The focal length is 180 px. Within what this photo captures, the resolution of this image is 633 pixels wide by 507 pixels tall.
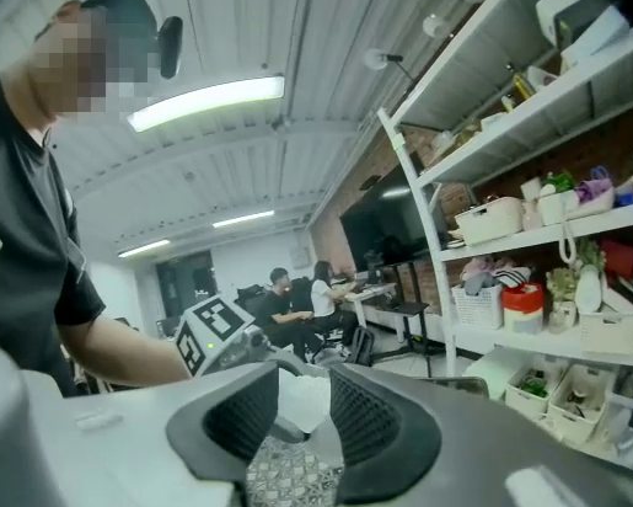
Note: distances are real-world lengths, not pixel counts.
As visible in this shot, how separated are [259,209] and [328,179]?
4.955 ft

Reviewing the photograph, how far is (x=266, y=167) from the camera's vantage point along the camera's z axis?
8.803ft

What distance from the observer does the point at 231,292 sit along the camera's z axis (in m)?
4.194

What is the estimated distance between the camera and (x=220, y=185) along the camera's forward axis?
2.691m

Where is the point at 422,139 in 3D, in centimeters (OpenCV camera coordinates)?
(94.2, -102.5, 143.0)

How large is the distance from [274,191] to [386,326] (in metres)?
2.984

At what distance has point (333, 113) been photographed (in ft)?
6.456

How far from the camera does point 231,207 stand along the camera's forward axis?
11.489 ft

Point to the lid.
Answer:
[299, 403]

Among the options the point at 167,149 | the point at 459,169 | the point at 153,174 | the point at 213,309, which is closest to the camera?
the point at 213,309

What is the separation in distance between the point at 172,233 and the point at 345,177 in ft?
11.397

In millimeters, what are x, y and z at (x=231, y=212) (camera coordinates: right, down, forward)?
(-1701, -858, 3524)

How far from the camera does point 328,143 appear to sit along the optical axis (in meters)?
2.517

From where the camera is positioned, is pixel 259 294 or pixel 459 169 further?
pixel 259 294

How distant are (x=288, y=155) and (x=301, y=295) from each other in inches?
80.54

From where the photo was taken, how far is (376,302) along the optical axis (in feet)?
6.798

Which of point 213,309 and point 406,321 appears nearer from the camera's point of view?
point 213,309

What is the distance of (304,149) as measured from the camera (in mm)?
2519
